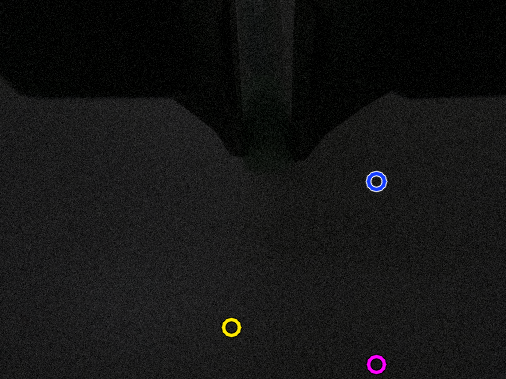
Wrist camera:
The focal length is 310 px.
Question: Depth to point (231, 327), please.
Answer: 173 mm

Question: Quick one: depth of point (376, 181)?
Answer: 195 mm

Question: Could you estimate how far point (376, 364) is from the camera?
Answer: 166 mm

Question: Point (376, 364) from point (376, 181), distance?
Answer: 104 mm

